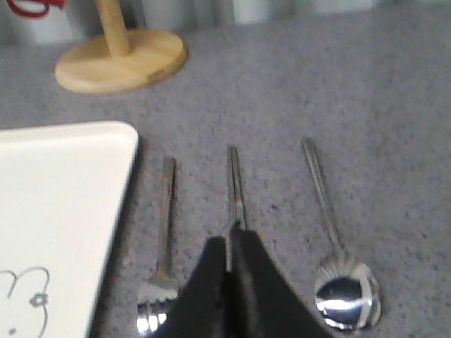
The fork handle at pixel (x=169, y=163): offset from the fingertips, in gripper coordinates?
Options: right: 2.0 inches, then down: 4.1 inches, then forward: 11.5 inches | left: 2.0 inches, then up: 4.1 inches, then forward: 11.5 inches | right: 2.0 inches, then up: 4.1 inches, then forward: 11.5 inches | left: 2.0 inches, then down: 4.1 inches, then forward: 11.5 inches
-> left: 2.0 inches, then down: 4.1 inches, then forward: 11.5 inches
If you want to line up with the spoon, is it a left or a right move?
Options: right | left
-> right
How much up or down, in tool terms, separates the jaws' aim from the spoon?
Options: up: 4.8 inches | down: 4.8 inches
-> down: 4.8 inches
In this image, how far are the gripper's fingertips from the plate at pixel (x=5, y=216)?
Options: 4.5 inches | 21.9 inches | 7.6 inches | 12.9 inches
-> 12.9 inches
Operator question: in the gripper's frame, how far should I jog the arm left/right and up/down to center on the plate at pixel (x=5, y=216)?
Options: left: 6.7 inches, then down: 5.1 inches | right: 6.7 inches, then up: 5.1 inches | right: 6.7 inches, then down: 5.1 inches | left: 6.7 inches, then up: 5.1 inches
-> left: 6.7 inches, then down: 5.1 inches
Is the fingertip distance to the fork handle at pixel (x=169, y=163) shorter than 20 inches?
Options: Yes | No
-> Yes
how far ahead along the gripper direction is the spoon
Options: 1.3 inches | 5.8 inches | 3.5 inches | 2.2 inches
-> 5.8 inches
